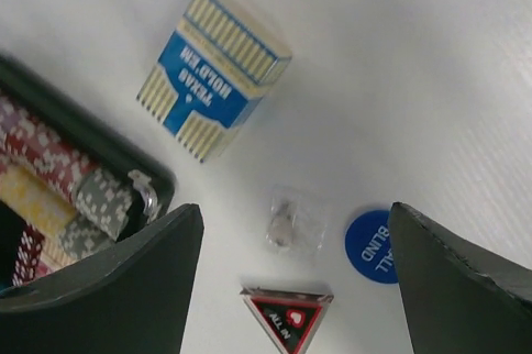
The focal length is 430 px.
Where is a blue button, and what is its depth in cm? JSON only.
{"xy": [369, 251], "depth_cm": 27.0}
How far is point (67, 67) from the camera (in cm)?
32.9
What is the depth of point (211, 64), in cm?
25.8
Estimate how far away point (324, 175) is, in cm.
27.1
